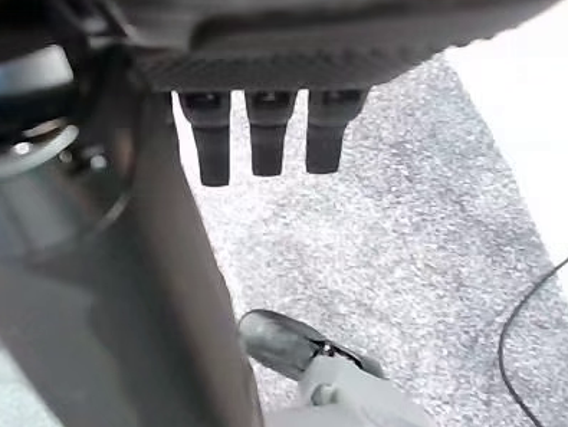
**Question:** Depth of the spot at (104,384) from the viewer? Round it.
**Answer:** 3 in

**Question:** which is deeper the spot at (544,250) or the spot at (235,53)
A) the spot at (544,250)
B) the spot at (235,53)
**Answer:** A

**Question:** What's the distance from my viewpoint to the spot at (463,157)?
A) 25 in
B) 49 in
**Answer:** A

**Question:** How far away does the spot at (547,171) sit from the point where this was shot?
A) 24 in
B) 37 in
**Answer:** A

**Question:** Work out how far the spot at (482,387) is from the spot at (235,53).
A) 23 in
B) 11 in
**Answer:** A

**Question:** Report the depth value at the spot at (482,387).
A) 21 in
B) 41 in
**Answer:** A

